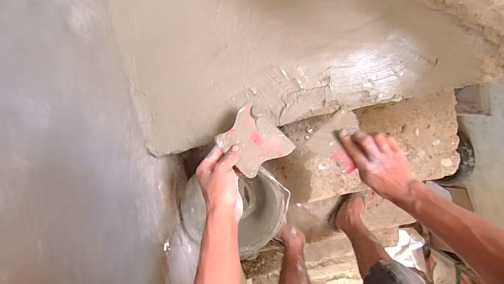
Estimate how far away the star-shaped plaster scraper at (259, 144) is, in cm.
48.8
